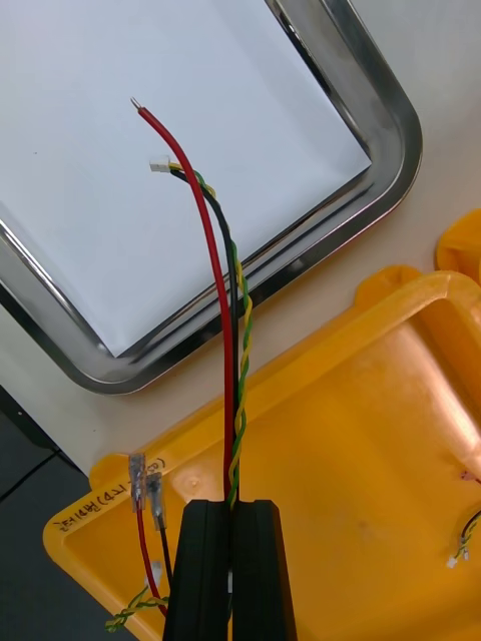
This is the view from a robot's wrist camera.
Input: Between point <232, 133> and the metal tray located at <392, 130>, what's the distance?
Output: 0.091 m
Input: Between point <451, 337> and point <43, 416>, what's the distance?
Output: 0.293 m
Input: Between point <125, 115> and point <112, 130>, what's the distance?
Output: 0.012 m
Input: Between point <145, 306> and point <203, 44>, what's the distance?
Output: 0.163 m
